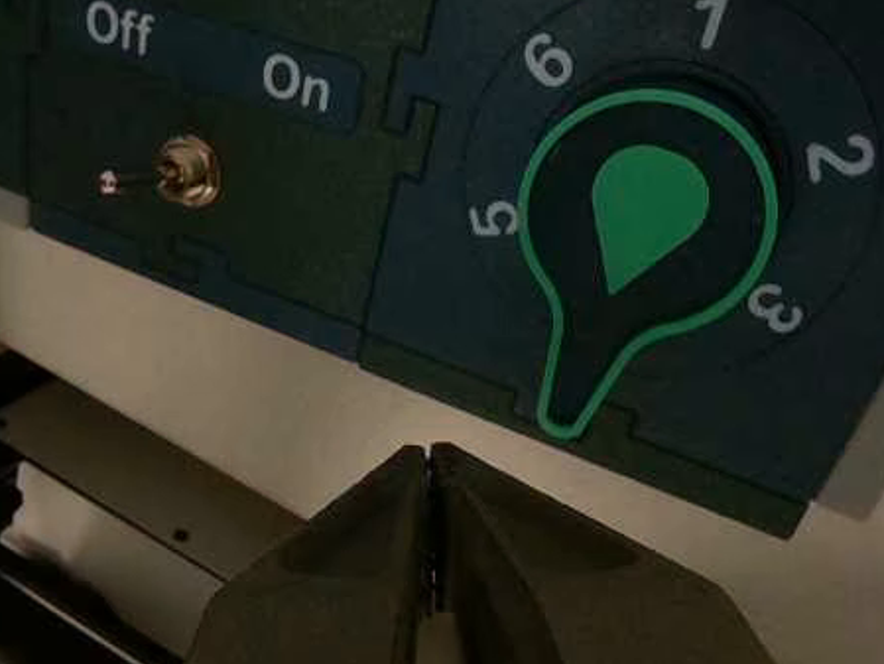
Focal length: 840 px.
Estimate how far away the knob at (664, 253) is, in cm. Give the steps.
Real size ≈ 3.9 cm
Opposite edges: (530, 268), (777, 241)
Size in pixels = sqrt((777 - 530)^2 + (268 - 241)^2) = 248 px
Depth = focal length * real size / size in pixels = 840 * 3.9 / 248 = 13.2 cm
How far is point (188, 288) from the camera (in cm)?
20.9
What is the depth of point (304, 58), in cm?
17.2
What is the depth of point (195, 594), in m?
0.504
